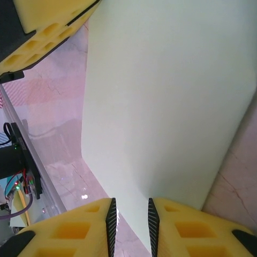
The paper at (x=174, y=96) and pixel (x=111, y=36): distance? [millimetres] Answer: approx 47 mm
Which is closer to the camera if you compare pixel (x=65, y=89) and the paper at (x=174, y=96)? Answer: The paper at (x=174, y=96) is nearer.
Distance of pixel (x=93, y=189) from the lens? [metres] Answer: Pixel (x=93, y=189) sits about 0.166 m away.
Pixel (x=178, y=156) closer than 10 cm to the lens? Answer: yes
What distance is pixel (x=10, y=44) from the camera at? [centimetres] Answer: It's 8.2 cm away.
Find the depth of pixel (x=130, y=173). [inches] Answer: 4.5 in or so.
